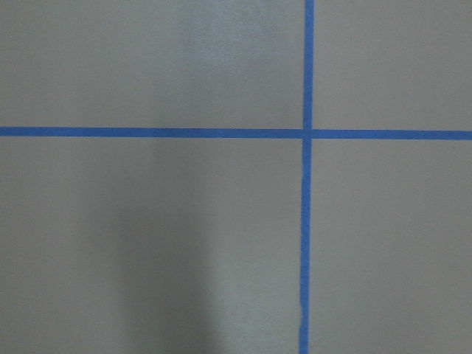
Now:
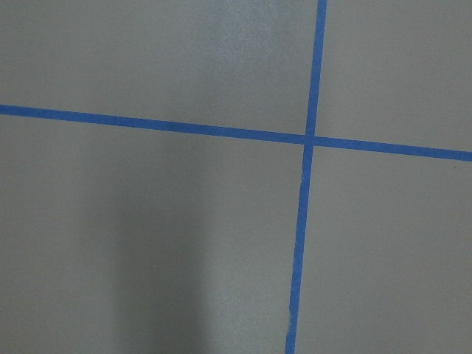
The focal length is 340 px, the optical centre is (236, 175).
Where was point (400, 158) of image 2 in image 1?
[400, 144]
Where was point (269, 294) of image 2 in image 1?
[279, 289]
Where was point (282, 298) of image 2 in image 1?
[292, 292]
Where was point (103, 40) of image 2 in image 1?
[97, 52]
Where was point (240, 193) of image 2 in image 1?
[242, 192]
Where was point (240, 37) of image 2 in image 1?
[230, 38]
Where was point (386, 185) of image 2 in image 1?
[388, 172]
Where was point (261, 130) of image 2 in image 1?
[258, 128]
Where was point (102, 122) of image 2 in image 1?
[102, 133]
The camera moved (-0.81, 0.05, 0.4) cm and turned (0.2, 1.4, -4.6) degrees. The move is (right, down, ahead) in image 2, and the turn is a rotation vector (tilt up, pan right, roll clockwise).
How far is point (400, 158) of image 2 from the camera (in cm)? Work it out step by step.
Same point in image 1: (400, 144)
Lens distortion: small
Without the rotation = (400, 144) rotated by (-0.2, -1.4, 4.6) degrees = (392, 158)
Disparity in x = 392 - 400 = -8 px, too small to triangulate
Depth by eye ~ 37.1 cm
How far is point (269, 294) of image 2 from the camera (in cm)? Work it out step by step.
Same point in image 1: (279, 289)
Lens distortion: small
Without the rotation = (279, 289) rotated by (-0.2, -1.4, 4.6) degrees = (261, 293)
Disparity in x = 261 - 269 = -8 px, too small to triangulate
Depth by eye ~ 36.5 cm
